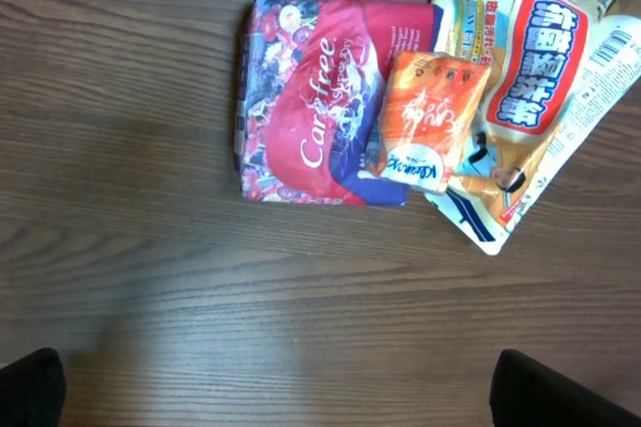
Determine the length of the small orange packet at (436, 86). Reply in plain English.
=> The longest side of the small orange packet at (436, 86) is approximately 74mm.
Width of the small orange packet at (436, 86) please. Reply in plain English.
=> The small orange packet at (436, 86) is approximately 50mm in width.
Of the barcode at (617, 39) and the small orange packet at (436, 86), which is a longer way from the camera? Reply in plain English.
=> Measured from the camera, the farther of the barcode at (617, 39) and the small orange packet at (436, 86) is the barcode.
